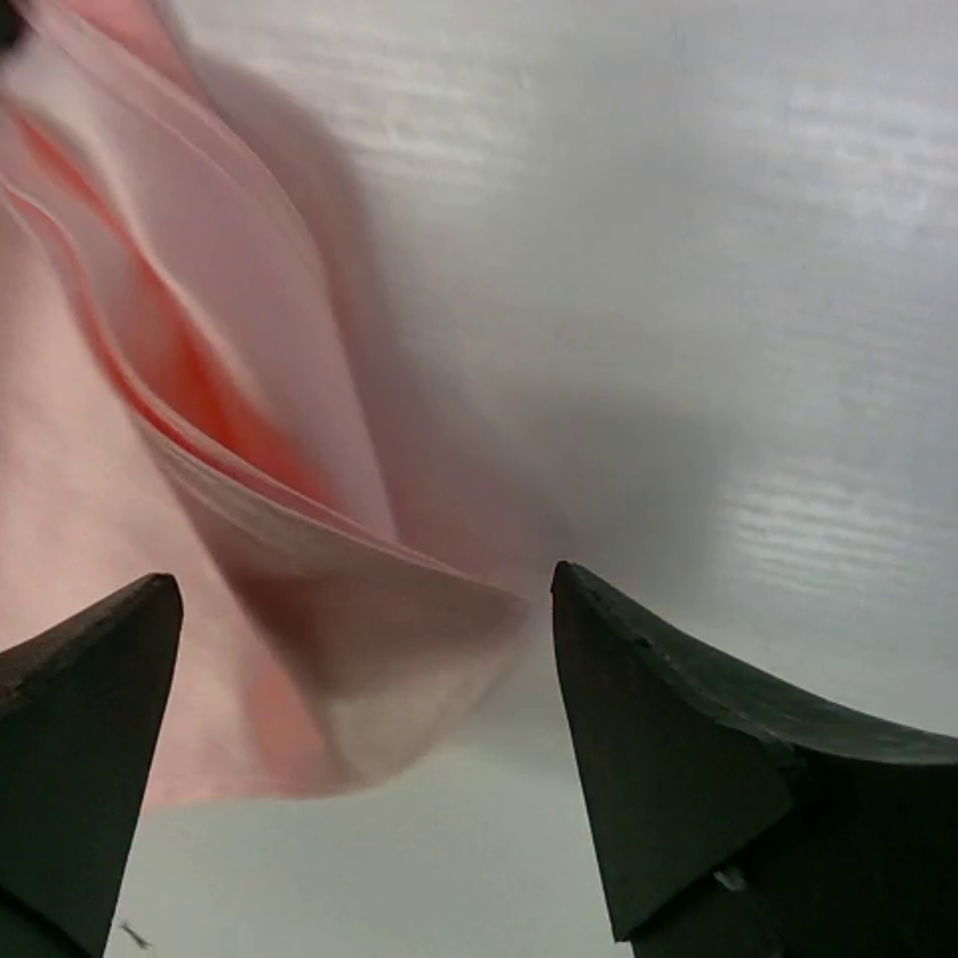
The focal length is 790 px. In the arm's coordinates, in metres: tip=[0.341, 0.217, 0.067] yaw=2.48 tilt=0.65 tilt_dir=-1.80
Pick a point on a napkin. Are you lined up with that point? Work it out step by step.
Napkin: pixel (348, 659)
Going straight down, the gripper lands at: (421, 519)
Offset right in the picture ≈ -0.017 m
Offset up in the picture ≈ -0.036 m
Picture right, in the arm's axes = (cos(yaw), sin(yaw)) = (cos(2.48), sin(2.48)) = (-0.789, 0.614)
Picture up, in the arm's axes = (-sin(yaw), cos(yaw)) = (-0.614, -0.789)
Move = offset right · picture right + offset up · picture up = -0.017 · (-0.789, 0.614) + (-0.036) · (-0.614, -0.789) = (0.036, 0.018) m
New position = tip + move = (0.341, 0.217) + (0.036, 0.018) = (0.377, 0.235) m
Length of the move = √(0.036² + 0.018²) = 0.040 m
Lined up (within 0.02 m)? 0.040 ≥ 0.02, so no
